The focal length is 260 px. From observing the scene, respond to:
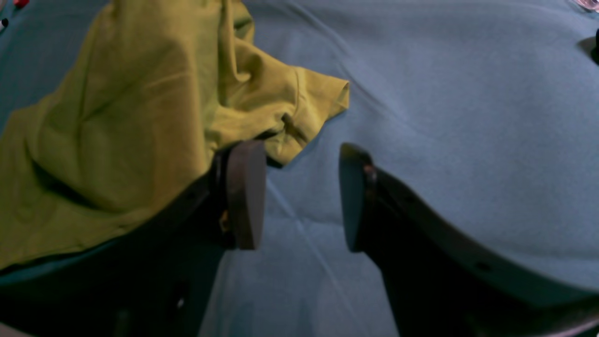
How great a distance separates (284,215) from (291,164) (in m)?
0.043

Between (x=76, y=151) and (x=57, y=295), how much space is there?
7.57 inches

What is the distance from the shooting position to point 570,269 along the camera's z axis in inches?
6.78

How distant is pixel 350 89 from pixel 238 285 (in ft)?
0.626

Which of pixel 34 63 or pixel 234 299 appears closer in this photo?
pixel 234 299

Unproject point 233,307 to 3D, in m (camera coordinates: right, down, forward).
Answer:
(-0.049, 0.102, 0.189)

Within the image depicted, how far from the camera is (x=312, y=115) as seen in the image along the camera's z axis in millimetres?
212

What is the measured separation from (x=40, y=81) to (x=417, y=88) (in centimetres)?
39.0

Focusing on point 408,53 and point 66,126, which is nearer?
point 66,126

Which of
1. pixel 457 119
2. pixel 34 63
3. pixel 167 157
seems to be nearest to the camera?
pixel 167 157

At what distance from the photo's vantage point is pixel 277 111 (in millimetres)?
198

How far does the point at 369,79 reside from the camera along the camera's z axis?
9.38 inches

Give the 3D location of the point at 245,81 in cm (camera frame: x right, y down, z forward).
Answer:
(-4.3, -7.1, 20.8)

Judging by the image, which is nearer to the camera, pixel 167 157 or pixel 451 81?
pixel 167 157

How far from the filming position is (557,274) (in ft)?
0.566

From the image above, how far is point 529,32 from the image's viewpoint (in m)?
0.235

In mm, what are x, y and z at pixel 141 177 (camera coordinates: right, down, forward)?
(-114, 6, 184)

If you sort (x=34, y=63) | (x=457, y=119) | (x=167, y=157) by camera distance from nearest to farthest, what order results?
1. (x=167, y=157)
2. (x=457, y=119)
3. (x=34, y=63)

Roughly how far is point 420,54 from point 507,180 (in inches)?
5.22

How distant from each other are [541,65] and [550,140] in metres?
0.073

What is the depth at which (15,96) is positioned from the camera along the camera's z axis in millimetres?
270

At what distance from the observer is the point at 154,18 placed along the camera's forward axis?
0.156 metres

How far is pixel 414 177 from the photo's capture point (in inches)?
8.10
